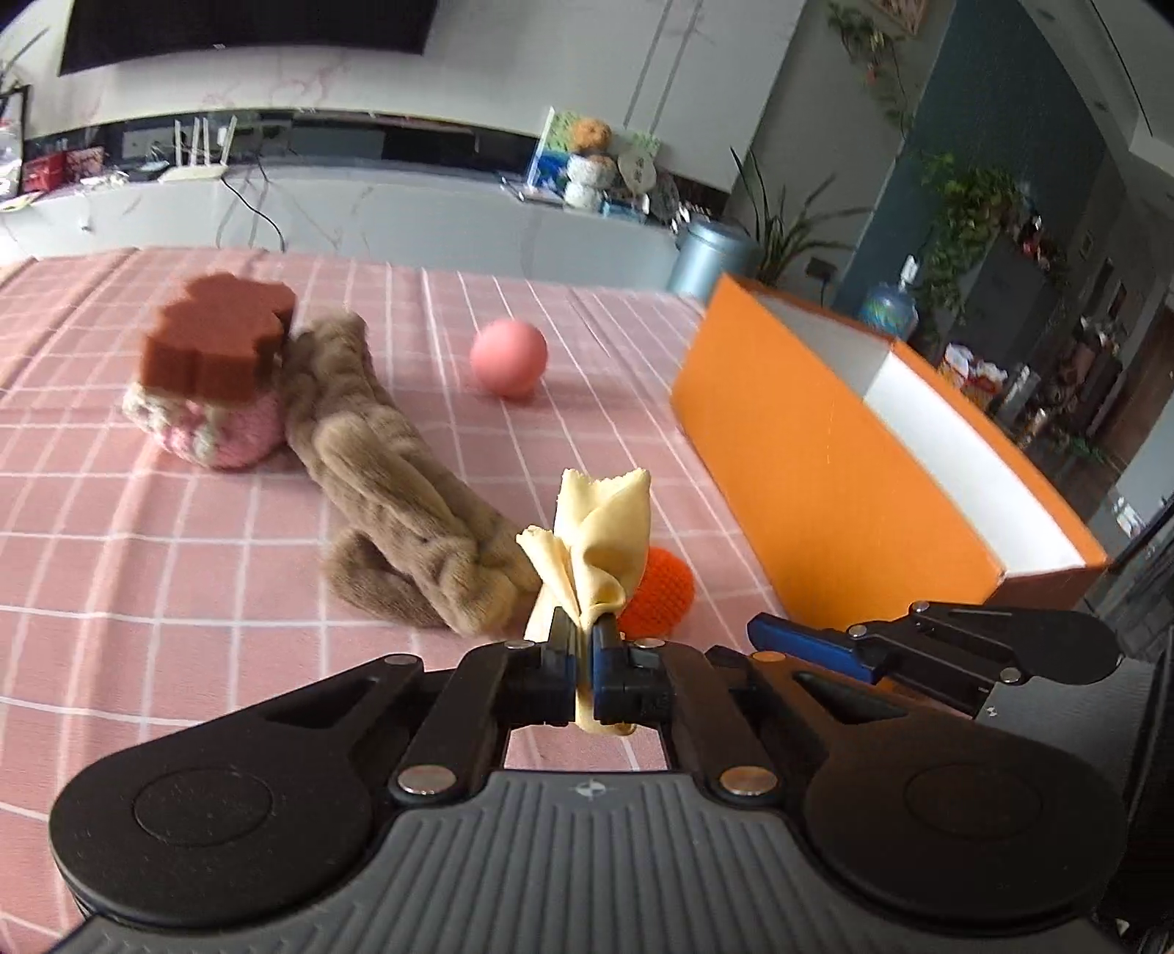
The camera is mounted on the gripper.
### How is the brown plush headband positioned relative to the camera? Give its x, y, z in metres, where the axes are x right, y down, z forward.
(-0.069, 0.004, 0.188)

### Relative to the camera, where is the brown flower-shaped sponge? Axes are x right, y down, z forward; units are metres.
(-0.179, -0.071, 0.213)

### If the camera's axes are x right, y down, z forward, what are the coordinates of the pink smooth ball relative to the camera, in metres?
(-0.053, -0.083, 0.345)

